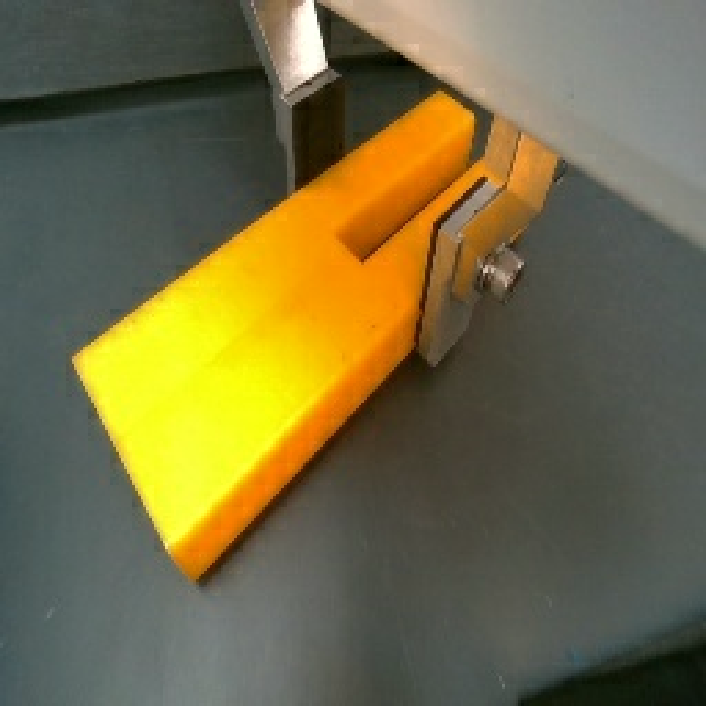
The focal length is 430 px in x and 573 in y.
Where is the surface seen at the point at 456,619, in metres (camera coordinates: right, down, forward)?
(0.029, 0.050, 0.110)

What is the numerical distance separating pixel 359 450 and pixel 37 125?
187 millimetres

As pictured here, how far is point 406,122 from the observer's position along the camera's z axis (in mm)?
158

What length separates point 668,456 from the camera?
0.131 meters

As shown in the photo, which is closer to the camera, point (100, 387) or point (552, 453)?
point (100, 387)

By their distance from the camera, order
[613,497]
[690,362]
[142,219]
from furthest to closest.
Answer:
[142,219] → [690,362] → [613,497]

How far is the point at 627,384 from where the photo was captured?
0.467 ft

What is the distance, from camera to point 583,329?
15.2 centimetres

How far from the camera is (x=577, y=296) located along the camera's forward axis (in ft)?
0.521

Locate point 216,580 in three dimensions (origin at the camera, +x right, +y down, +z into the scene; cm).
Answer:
(-3.3, 4.4, 11.2)

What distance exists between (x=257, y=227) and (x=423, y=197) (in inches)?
2.47

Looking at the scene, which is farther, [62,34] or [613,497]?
[62,34]

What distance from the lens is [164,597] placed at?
110mm

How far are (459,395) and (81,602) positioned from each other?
4.50 inches

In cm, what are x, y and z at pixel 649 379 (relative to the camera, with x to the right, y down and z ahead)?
(10.2, 0.6, 14.4)

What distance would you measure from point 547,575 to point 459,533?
0.024 meters

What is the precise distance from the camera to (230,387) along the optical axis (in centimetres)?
10.5

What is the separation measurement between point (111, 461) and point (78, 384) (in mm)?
25

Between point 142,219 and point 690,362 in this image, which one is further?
point 142,219

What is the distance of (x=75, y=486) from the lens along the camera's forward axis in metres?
0.122

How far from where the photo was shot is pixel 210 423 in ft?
0.331

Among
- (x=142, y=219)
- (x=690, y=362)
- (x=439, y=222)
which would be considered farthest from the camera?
(x=142, y=219)

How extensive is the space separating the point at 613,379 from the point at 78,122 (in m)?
0.235
